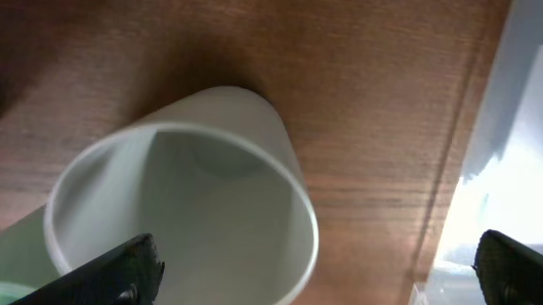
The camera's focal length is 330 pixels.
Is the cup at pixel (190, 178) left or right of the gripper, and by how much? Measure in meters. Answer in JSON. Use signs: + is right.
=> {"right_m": -0.067}
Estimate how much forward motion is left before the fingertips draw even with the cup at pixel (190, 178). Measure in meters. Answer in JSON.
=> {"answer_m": 0.073}
